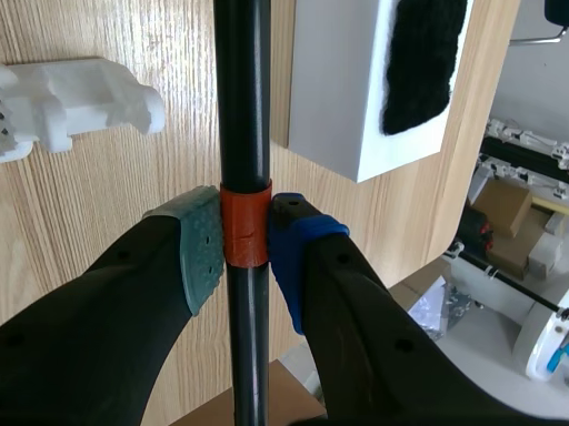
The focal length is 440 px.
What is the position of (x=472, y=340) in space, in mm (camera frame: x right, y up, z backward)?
(934, -631, -2163)

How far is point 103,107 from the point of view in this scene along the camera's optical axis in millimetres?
230

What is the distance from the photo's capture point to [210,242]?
4.48 inches

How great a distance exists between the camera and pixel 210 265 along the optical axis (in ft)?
0.378

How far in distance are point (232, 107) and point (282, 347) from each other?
17.45 inches

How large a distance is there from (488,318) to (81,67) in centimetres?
230.9

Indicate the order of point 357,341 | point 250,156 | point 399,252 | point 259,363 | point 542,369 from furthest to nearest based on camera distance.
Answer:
point 542,369, point 399,252, point 259,363, point 250,156, point 357,341

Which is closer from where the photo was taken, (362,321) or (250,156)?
(362,321)

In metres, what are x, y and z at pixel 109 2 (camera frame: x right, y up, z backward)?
(-0.096, 0.115, -0.232)

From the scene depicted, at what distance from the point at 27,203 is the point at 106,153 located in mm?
53

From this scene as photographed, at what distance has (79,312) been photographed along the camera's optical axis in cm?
7.0

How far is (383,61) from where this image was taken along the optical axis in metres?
0.276

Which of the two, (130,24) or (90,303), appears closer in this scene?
(90,303)

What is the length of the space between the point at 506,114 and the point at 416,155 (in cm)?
174.1

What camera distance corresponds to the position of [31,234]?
0.261 m

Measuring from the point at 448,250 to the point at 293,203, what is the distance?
1.583m

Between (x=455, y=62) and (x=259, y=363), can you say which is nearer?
(x=259, y=363)

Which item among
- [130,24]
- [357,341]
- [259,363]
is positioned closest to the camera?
[357,341]

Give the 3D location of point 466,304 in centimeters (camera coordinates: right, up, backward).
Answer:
(88.1, -44.4, -211.2)

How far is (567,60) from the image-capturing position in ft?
5.084

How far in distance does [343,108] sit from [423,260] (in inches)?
15.75

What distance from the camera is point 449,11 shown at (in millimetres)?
282

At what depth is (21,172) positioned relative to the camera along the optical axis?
0.242 meters
